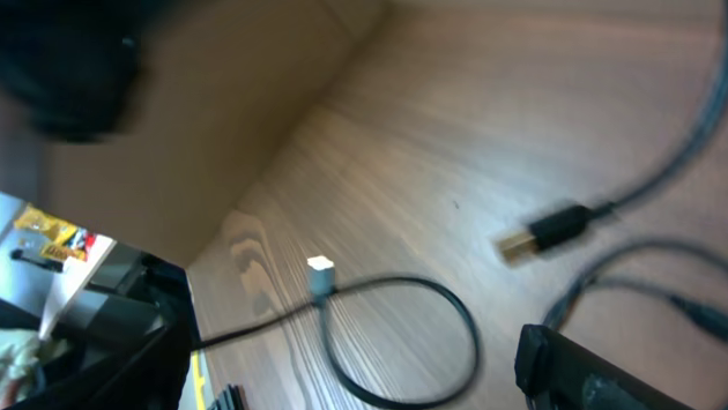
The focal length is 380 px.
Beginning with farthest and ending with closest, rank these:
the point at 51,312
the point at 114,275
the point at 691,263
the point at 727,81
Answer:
the point at 114,275 > the point at 51,312 > the point at 727,81 > the point at 691,263

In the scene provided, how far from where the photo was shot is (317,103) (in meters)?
0.85

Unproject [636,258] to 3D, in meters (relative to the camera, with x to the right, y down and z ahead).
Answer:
(0.247, 0.048, 0.340)

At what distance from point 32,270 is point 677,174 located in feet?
8.56

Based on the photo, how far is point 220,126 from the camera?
79.1cm

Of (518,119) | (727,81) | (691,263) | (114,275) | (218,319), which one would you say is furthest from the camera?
(114,275)

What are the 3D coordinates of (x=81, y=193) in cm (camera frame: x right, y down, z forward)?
(-55.3, -2.3, 72.0)

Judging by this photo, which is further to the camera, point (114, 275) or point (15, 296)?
point (114, 275)

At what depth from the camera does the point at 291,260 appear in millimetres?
657

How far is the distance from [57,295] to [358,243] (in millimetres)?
2061

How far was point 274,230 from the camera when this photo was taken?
0.73m

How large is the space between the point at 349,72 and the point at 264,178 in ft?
1.00

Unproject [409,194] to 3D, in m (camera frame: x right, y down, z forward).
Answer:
(0.067, -0.015, 0.550)

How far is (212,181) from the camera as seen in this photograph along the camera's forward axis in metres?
0.84

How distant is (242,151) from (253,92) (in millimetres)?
133

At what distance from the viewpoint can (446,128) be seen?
56.0 centimetres

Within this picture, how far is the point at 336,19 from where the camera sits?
80.8 cm

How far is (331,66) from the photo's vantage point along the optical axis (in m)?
0.85

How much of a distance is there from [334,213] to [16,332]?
6.910ft

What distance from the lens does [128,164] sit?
738 millimetres

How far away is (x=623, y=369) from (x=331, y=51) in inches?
30.21

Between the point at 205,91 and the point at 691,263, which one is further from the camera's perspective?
the point at 205,91
